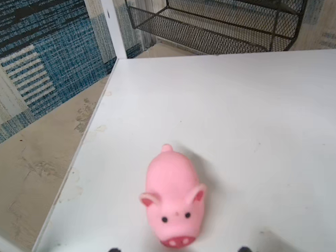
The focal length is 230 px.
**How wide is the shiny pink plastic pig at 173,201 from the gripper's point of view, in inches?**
Roughly 1.3 in

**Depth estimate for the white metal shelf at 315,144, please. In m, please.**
Roughly 0.157 m

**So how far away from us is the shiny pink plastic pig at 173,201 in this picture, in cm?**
Roughly 11.3 cm

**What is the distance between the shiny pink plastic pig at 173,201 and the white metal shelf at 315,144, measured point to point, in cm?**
Roughly 10.8 cm

